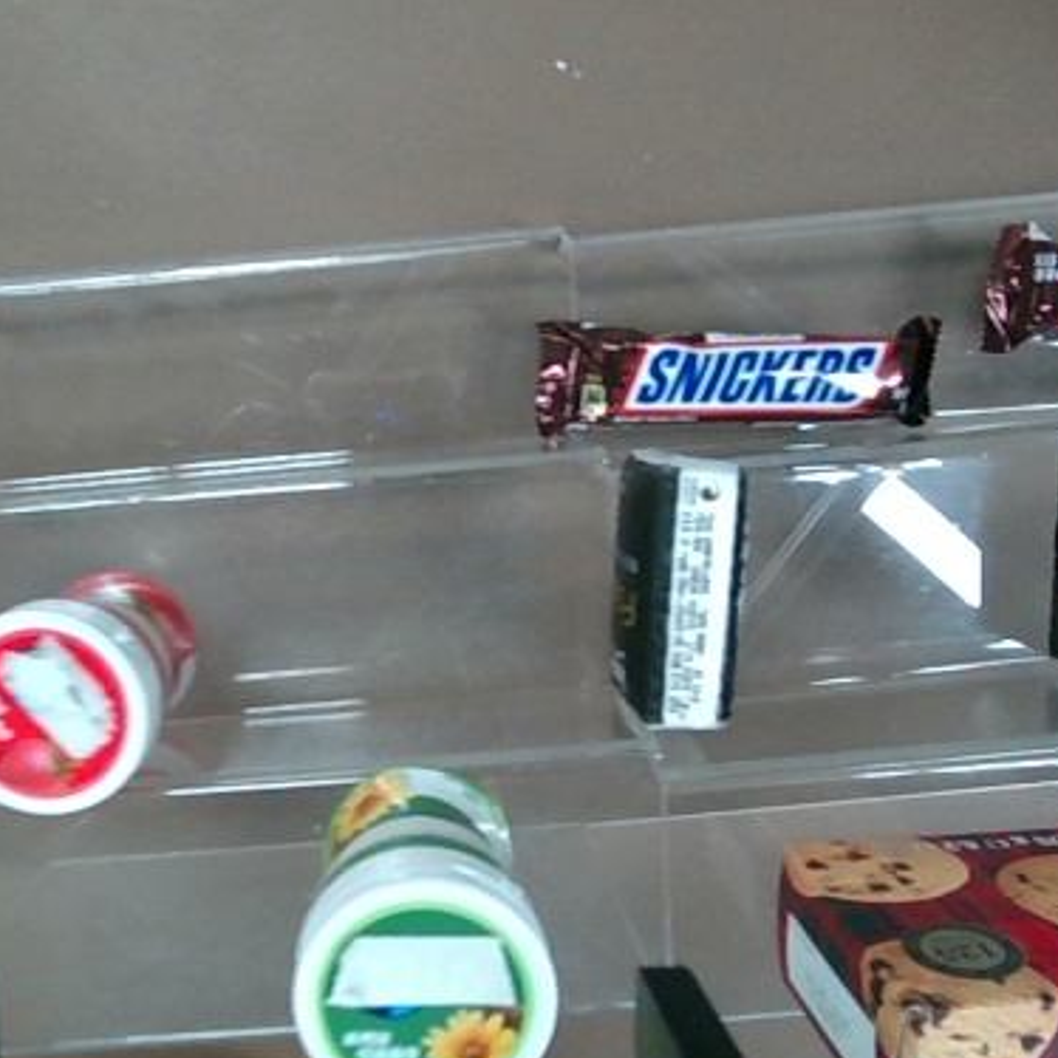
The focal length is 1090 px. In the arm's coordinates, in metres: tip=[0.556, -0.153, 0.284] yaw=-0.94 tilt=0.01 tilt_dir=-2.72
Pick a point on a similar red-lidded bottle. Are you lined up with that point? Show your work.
Similar red-lidded bottle: pixel (52, 708)
Going straight down, the gripper lands at: (371, 633)
Offset right in the picture ≈ -0.078 m
Offset up in the picture ≈ 0.011 m (measured parallel to the ground, though from here the point appears below the landing spot)
Picture right, in the arm's axes = (cos(yaw), sin(yaw)) = (cos(-0.94), sin(-0.94)) = (0.590, -0.808)
Picture up, in the arm's axes = (-sin(yaw), cos(yaw)) = (0.808, 0.590)
Move = offset right × picture right + offset up × picture up = -0.078 × (0.590, -0.808) + 0.011 × (0.808, 0.590) = (-0.037, 0.070) m
Target = tip + move = (0.556, -0.153) + (-0.037, 0.070) = (0.519, -0.083) m
Length of the move = √((-0.037)² + 0.070²) = 0.079 m
Lined up (within 0.02 m)? 0.079 ≥ 0.02, so no
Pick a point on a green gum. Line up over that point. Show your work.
Green gum: pixel (425, 977)
Going straight down, the gripper lands at: (371, 633)
Offset right in the picture ≈ 0.015 m
Offset up in the picture ≈ -0.033 m
Picture right, in the arm's axes = (cos(yaw), sin(yaw)) = (cos(-0.94), sin(-0.94)) = (0.590, -0.808)
Picture up, in the arm's axes = (-sin(yaw), cos(yaw)) = (0.808, 0.590)
Move = offset right × picture right + offset up × picture up = 0.015 × (0.590, -0.808) + (-0.033) × (0.808, 0.590) = (-0.018, -0.032) m
Target = tip + move = (0.556, -0.153) + (-0.018, -0.032) = (0.538, -0.185) m
Length of the move = √((-0.018)² + (-0.032)²) = 0.037 m
Lined up before moving (within 0.02 m)? 0.037 ≥ 0.02, so no
